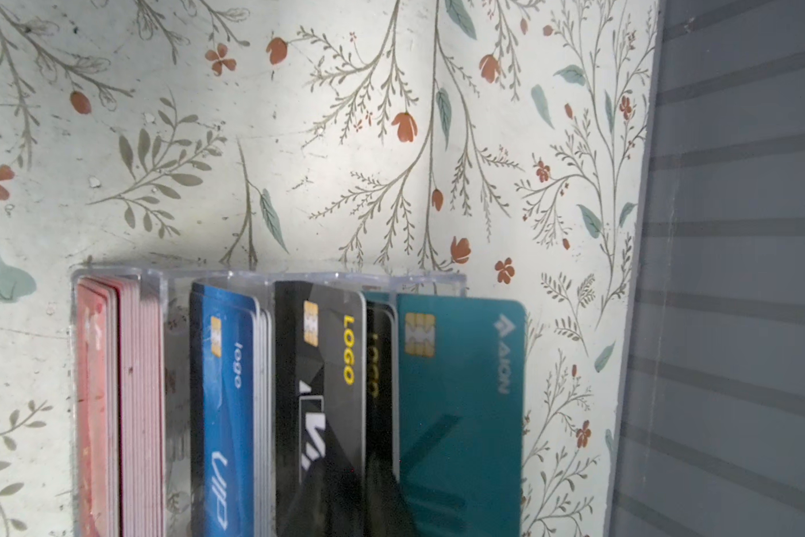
(1) A gripper sweeps horizontally across the image from the left edge to the right edge. Which does it pass first, the black card seen at (x=327, y=378) or the teal card seen at (x=459, y=401)?
Solution: The black card
(2) A mislabeled point sits on the black card seen at (x=327, y=378) although it was supposed to mark the teal card seen at (x=459, y=401). Is the mistake an offset to the left or right?
Solution: Left
